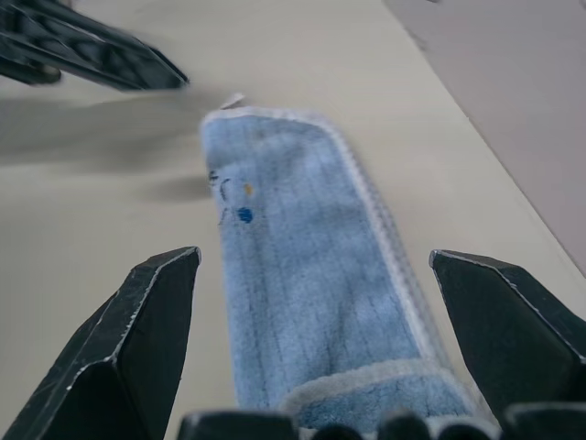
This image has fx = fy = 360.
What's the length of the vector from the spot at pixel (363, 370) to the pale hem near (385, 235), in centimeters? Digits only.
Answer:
8
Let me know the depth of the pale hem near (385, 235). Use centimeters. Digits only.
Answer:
22
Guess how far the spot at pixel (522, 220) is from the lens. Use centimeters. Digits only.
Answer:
24
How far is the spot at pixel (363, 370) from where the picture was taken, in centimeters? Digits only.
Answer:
18
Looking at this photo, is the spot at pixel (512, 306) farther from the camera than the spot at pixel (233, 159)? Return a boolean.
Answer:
false
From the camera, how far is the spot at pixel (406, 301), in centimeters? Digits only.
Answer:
20
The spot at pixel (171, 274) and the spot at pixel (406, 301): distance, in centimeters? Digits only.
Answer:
15
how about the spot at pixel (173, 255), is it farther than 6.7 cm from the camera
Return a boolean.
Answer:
true
